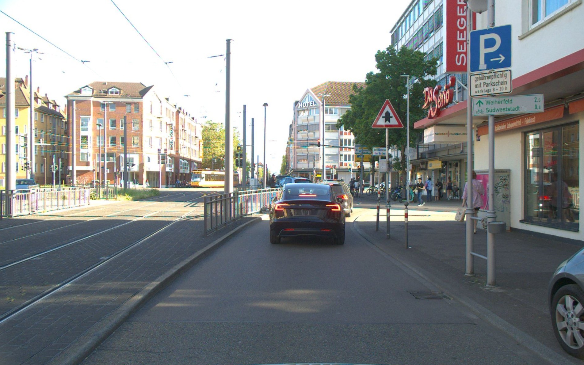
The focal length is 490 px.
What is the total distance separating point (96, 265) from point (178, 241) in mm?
3015

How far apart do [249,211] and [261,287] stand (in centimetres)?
1198

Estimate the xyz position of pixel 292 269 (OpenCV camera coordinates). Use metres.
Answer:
(0.01, 1.44, 8.61)

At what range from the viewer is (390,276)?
8004 millimetres

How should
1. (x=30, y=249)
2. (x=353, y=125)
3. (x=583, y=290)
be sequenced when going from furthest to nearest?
(x=353, y=125) > (x=30, y=249) > (x=583, y=290)

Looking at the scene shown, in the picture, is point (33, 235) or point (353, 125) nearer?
point (33, 235)

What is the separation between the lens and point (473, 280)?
7503 mm

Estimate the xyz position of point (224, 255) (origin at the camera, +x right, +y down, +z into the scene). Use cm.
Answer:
(-137, 142, 1015)

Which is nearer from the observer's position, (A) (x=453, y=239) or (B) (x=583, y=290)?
(B) (x=583, y=290)

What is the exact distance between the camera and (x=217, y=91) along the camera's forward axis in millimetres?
26143

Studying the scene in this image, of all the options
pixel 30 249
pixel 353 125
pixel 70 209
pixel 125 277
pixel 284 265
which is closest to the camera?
pixel 125 277

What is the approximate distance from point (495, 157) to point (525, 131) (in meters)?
1.88

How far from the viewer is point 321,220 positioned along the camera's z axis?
11.3m

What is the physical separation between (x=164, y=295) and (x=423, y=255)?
5373mm

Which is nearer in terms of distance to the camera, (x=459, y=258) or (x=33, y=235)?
(x=459, y=258)

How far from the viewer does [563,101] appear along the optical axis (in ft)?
35.8

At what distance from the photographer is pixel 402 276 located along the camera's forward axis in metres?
8.18

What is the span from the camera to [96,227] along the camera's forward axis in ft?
48.2

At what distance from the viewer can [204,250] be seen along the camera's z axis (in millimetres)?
10106

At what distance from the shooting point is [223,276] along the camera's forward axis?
802 centimetres

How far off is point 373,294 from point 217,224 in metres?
7.63

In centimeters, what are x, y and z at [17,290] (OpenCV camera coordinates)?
(-363, 137, 660)

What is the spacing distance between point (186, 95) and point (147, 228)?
1272 cm
